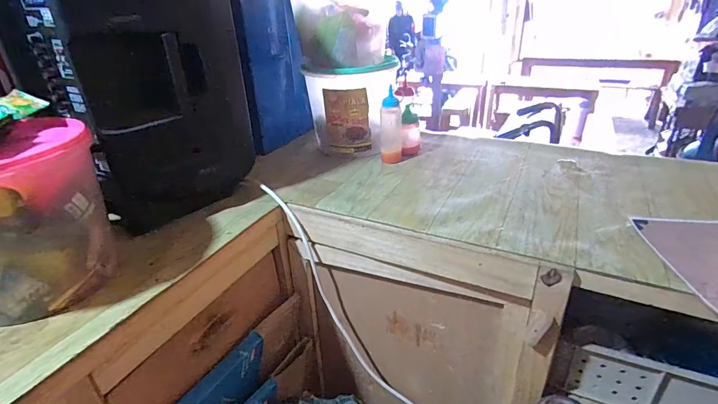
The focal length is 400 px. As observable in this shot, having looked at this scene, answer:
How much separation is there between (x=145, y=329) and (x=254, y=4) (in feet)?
3.064

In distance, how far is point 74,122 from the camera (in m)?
0.658

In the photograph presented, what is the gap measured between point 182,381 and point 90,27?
0.610 metres

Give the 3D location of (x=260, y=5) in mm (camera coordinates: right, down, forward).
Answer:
(-288, -575, 1156)

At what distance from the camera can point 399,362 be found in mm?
987

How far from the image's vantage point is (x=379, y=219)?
78.9cm

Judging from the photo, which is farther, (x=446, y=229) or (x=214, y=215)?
(x=214, y=215)

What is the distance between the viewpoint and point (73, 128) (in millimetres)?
647

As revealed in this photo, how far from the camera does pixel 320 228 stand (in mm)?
854

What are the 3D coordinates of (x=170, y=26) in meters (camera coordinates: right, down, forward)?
(-0.328, -0.305, 0.687)

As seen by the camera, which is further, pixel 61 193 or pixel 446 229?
pixel 446 229

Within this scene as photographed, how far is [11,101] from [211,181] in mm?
336

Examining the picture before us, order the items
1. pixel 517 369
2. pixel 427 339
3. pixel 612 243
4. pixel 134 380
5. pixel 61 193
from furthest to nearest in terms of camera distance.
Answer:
1. pixel 427 339
2. pixel 517 369
3. pixel 612 243
4. pixel 134 380
5. pixel 61 193

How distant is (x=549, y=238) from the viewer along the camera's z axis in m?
0.709

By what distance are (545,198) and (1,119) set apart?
0.967 metres

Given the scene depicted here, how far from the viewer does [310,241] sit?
878mm

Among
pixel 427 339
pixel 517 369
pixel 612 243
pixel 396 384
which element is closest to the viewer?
pixel 612 243

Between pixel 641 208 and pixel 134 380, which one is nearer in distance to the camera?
pixel 134 380

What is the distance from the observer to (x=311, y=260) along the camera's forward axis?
88.3 centimetres

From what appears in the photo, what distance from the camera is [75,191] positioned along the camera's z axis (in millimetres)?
576

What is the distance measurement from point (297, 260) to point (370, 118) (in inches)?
16.75

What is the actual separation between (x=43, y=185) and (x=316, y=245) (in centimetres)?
49.6

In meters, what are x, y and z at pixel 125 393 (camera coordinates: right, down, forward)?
(-0.359, 0.295, 0.608)
